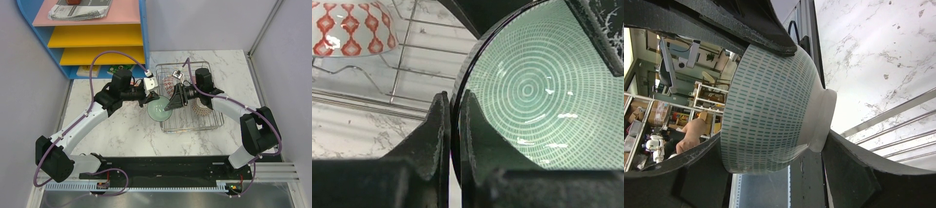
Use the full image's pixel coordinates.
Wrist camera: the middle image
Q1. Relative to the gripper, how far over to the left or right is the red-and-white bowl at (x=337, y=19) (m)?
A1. 0.108m to the left to line up with the red-and-white bowl at (x=337, y=19).

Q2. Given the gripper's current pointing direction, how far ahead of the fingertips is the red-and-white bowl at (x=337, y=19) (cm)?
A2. The red-and-white bowl at (x=337, y=19) is 13.4cm ahead.

